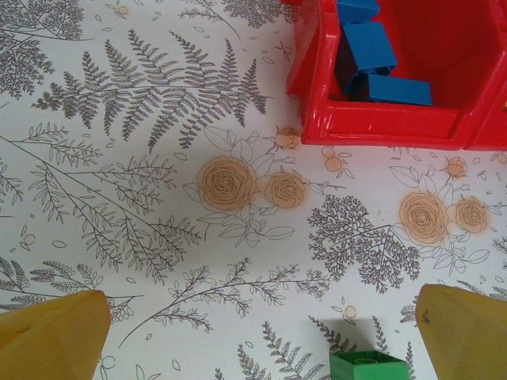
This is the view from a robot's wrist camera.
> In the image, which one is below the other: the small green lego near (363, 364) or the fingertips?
The small green lego near (363, 364).
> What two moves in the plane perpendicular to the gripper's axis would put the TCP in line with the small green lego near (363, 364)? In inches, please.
Right by 2.2 in, down by 3.2 in.
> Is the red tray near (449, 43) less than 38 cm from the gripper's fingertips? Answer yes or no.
Yes.
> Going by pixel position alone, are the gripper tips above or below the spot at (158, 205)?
Below.
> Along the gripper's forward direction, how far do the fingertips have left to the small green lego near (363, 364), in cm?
3.6 cm.
